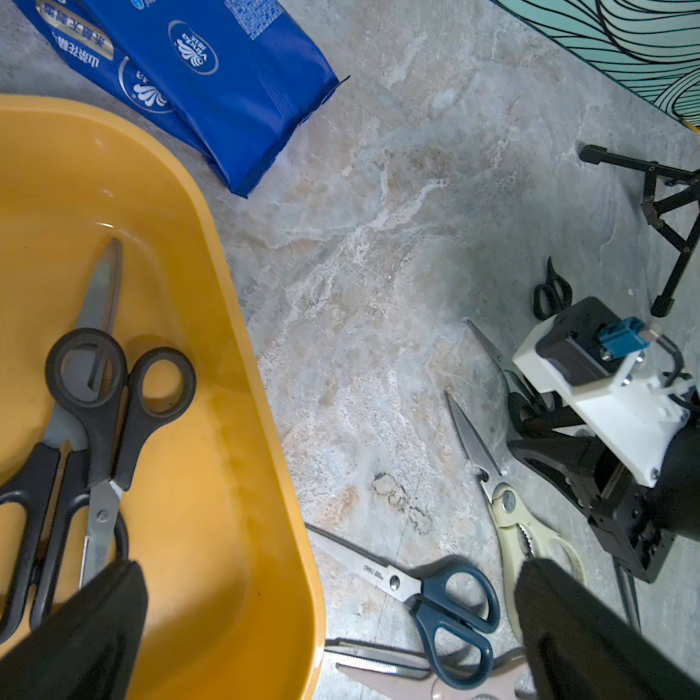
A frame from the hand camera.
**How far should you strafe to line up with the scissors at (437, 613)? [mm]**
69 millimetres right.

**What distance along the pointing axis separates the jaws from the scissors at (437, 613)? [mm]**
93 millimetres.

**Please tell me how far I should go up or down in the tool frame to center on the scissors at (437, 613). [mm]**
163 millimetres down.

